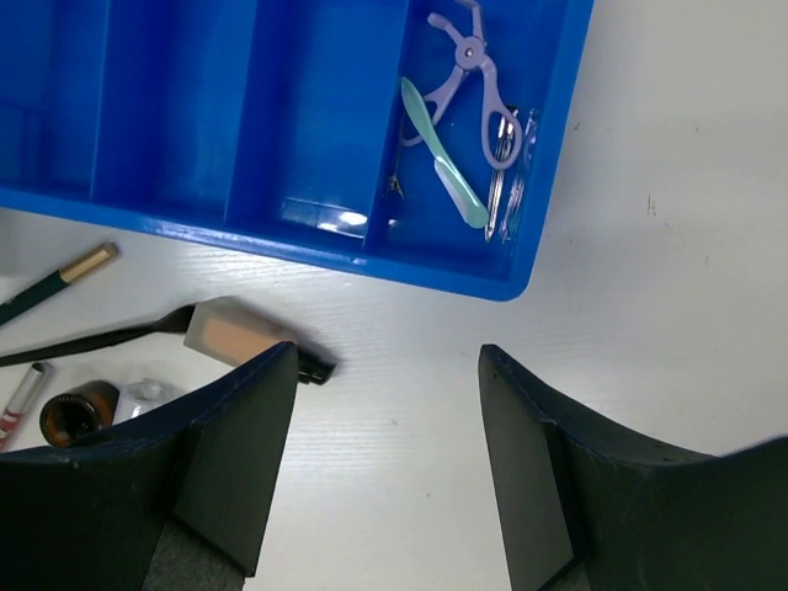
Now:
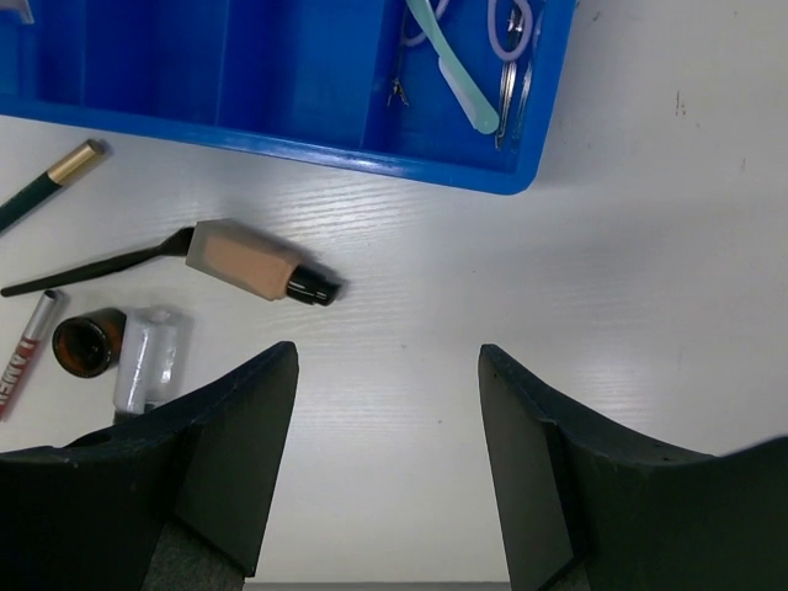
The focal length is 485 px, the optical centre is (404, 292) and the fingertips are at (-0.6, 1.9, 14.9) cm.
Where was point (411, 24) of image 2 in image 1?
[409, 127]
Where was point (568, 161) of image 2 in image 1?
[551, 255]
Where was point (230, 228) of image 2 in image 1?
[229, 308]
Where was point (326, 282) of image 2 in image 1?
[322, 362]
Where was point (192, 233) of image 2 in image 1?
[192, 313]
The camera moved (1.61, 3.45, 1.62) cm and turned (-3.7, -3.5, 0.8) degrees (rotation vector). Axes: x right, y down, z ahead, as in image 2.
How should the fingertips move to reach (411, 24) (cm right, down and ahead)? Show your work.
Match in image 1: (409, 127)
Lens distortion: small
Without the rotation = (409, 127) rotated by (3.7, 3.5, -0.8) degrees = (437, 91)
Parallax in y = 91 - 24 = 67 px
Pixels from centre = 91 - 292 = -201 px
Depth = (focal length * move down - pixels from centre * move ahead) / parallax = (485 * 3.45 - (-201) * 1.62) / 67 = (1673.25 - (-325.62)) / 67 = 1998.87 / 67 = 29.8 cm
Right of the camera ≈ 0.4 cm
Down from the camera ≈ -16.6 cm
Offset = (right, down, depth) - fingertips = (0.4, -16.6, 29.8) - (-0.6, 1.9, 14.9) = (1.0, -18.5, 14.9) cm
Would the fingertips close on that exact spot? no
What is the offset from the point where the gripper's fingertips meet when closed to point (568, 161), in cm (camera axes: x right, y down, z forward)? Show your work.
Match in image 1: (551, 255)
Lens distortion: small
Without the rotation = (551, 255) rotated by (3.7, 3.5, -0.8) degrees = (584, 220)
Parallax in y = 220 - 161 = 59 px
Pixels from centre = 220 - 292 = -72 px
Depth = (focal length * move down - pixels from centre * move ahead) / parallax = (485 * 3.45 - (-72) * 1.62) / 59 = (1673.25 - (-116.64)) / 59 = 1789.89 / 59 = 30.3 cm
Right of the camera = (x - centre x) * depth / focal length = (568 - 404) * 30.3 / 485 = 10.2 cm
Down from the camera = (y - centre y) * depth / focal length = (161 - 292) * 30.3 / 485 = -8.2 cm
Offset = (right, down, depth) - fingertips = (10.2, -8.2, 30.3) - (-0.6, 1.9, 14.9) = (10.8, -10.1, 15.4) cm
Would the fingertips close on that exact spot? no
